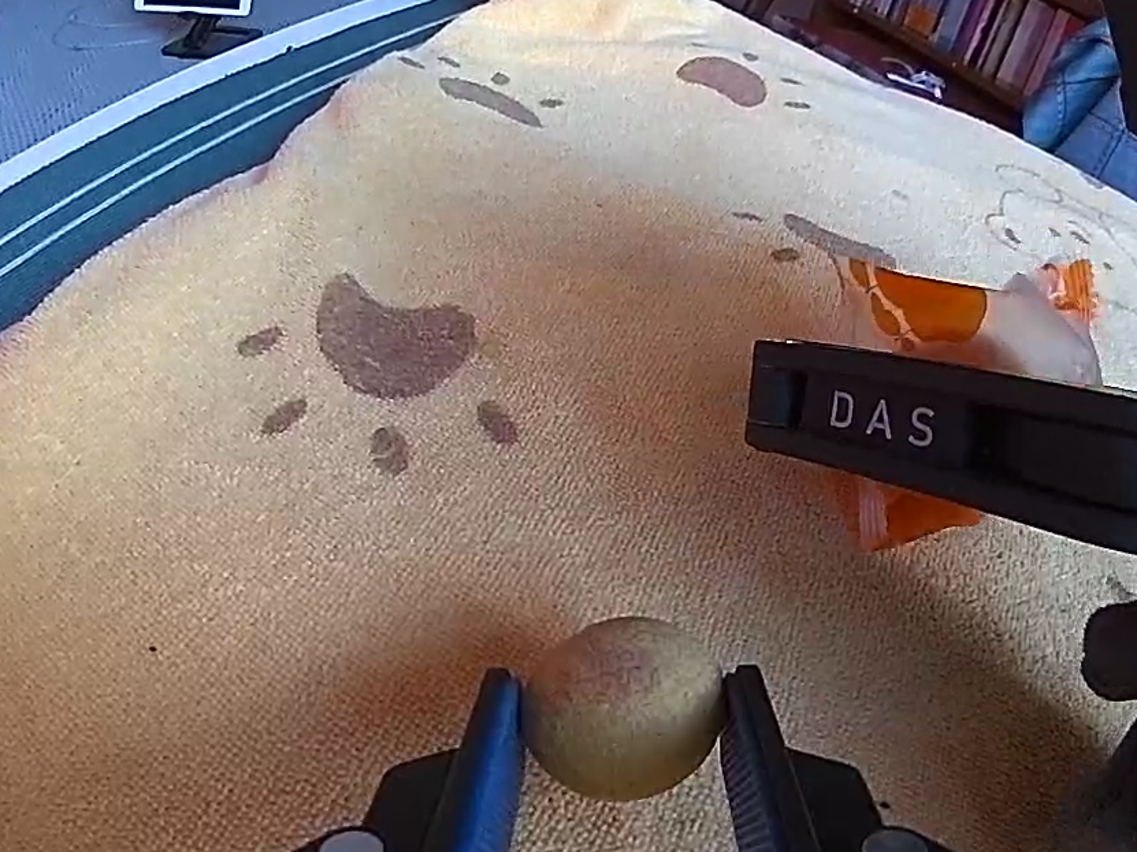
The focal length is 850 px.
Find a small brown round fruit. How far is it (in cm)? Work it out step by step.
Location: (625, 700)
Endpoints: (621, 618), (621, 800)
Span in the image = 800 - 618 = 182 px
Actual span: about 2.6 cm
Depth = focal length * actual span / span in the image = 850 * 2.6 / 182 = 12.1 cm
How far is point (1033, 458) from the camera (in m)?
0.10
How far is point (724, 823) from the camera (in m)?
0.14
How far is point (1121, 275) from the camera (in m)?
0.35
